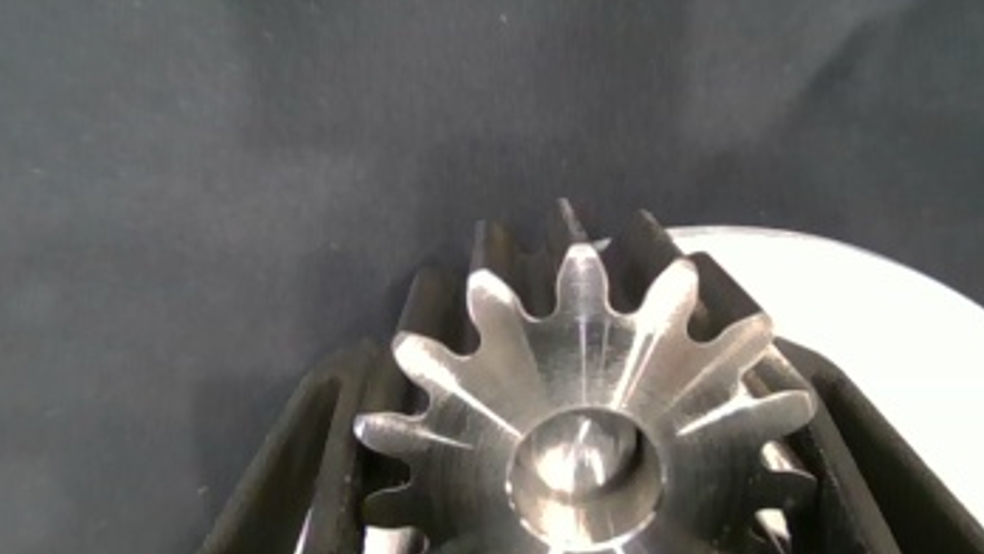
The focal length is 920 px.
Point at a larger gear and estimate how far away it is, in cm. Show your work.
Pixel: (598, 462)
Edges: (394, 455), (787, 455)
Span in pixels = 787 - 394 = 393 px
Physical span ~ 4.3 cm
Distance from the camera = focal length * physical span / span in pixels = 920 * 4.3 / 393 = 10.1 cm
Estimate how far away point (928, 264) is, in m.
0.132
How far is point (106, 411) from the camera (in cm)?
14.7
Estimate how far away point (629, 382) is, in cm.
9.5
